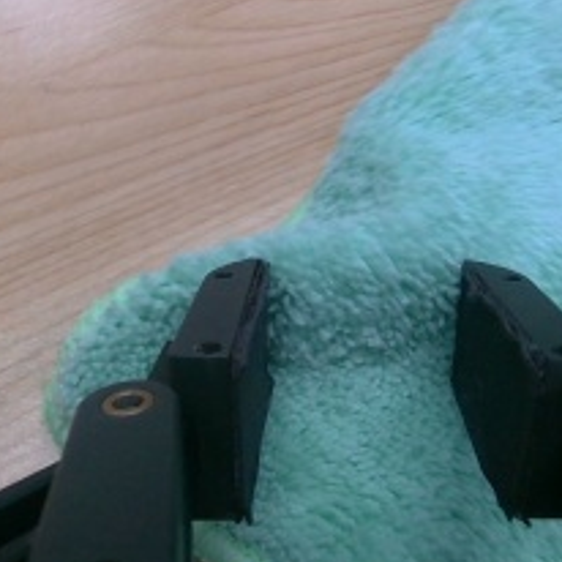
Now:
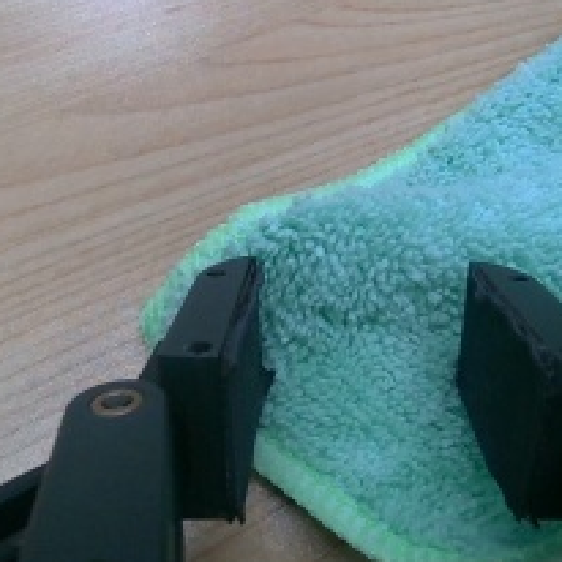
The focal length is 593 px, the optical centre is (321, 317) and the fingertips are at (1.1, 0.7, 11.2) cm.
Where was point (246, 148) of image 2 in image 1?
[85, 181]
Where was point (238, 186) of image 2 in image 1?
[76, 222]
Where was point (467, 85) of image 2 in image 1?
[321, 105]
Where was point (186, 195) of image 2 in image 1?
[17, 234]
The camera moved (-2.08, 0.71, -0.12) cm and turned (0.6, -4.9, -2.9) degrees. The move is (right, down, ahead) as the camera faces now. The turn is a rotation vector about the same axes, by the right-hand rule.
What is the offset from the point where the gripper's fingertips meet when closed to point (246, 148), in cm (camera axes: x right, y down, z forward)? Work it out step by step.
Match in image 1: (85, 181)
Lens distortion: small
Without the rotation = (85, 181) rotated by (-0.6, 4.9, 2.9) degrees = (149, 181)
Disparity in x = 149 − 246 = -97 px
Pixels from centre = 149 − 321 = -172 px
Depth = (focal length × move right − pixels from centre × move ahead) / disparity = (593 × (-2.08) − (-172) × (-0.12)) / (-97) = (-1233.44 − 20.64) / (-97) = -1254.08 / (-97) = 12.9 cm
Right of the camera = (x − centre x) × depth / focal length = (246 − 321) × 12.9 / 593 = -1.6 cm
Down from the camera = (y − centre y) × depth / focal length = (148 − 317) × 12.9 / 593 = -3.7 cm
From the fingertips = (right, down, depth) − fingertips = (-1.6, -3.7, 12.9) − (1.1, 0.7, 11.2) = (-2.7, -4.4, 1.7) cm
Between the fingers? no
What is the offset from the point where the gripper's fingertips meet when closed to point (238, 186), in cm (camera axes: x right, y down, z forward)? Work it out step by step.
Match in image 1: (76, 222)
Lens distortion: small
Without the rotation = (76, 222) rotated by (-0.6, 4.9, 2.9) degrees = (139, 221)
Disparity in x = 139 − 238 = -99 px
Pixels from centre = 139 − 321 = -182 px
Depth = (focal length × move right − pixels from centre × move ahead) / disparity = (593 × (-2.08) − (-182) × (-0.12)) / (-99) = (-1233.44 − 21.84) / (-99) = -1255.28 / (-99) = 12.7 cm
Right of the camera = (x − centre x) × depth / focal length = (238 − 321) × 12.7 / 593 = -1.8 cm
Down from the camera = (y − centre y) × depth / focal length = (186 − 317) × 12.7 / 593 = -2.8 cm
From the fingertips = (right, down, depth) − fingertips = (-1.8, -2.8, 12.7) − (1.1, 0.7, 11.2) = (-2.9, -3.5, 1.5) cm
Between the fingers? no
